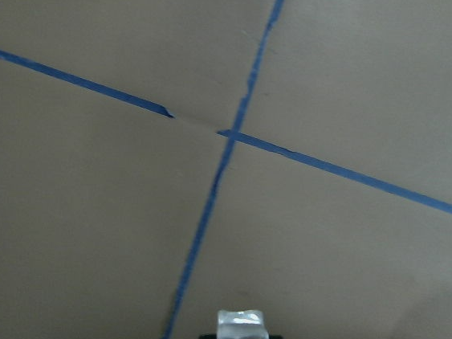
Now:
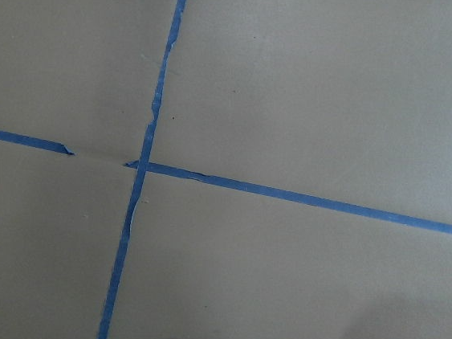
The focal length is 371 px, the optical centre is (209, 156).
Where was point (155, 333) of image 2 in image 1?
[228, 285]
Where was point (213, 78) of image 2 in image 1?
[309, 59]
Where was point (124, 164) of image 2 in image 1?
[216, 131]
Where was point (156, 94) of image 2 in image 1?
[253, 70]
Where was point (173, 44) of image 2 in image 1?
[273, 23]
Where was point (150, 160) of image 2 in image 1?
[240, 131]
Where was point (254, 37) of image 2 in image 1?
[353, 23]
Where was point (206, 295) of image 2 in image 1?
[278, 259]
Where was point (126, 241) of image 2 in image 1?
[211, 201]
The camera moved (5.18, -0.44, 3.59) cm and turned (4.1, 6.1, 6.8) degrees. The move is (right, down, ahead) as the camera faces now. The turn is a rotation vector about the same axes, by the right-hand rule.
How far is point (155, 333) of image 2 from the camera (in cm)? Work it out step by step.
In image 1: (228, 285)
Lens distortion: small
Without the rotation = (228, 285) rotated by (-4.1, -6.1, -6.8) degrees = (206, 314)
Shift in x = 206 - 155 = 51 px
Pixels from centre = 206 - 209 = -3 px
Depth = (focal length * move right - pixels from centre * move ahead) / shift = (371 * 5.18 - (-3) * 3.59) / 51 = (1921.78 - (-10.77)) / 51 = 1932.55 / 51 = 37.9 cm
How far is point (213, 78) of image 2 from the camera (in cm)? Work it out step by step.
In image 1: (309, 59)
Lens distortion: small
Without the rotation = (309, 59) rotated by (-4.1, -6.1, -6.8) degrees = (256, 80)
Shift in x = 256 - 213 = 43 px
Pixels from centre = 256 - 209 = 47 px
Depth = (focal length * move right - pixels from centre * move ahead) / shift = (371 * 5.18 - 47 * 3.59) / 43 = (1921.78 - 168.73) / 43 = 1753.05 / 43 = 40.8 cm
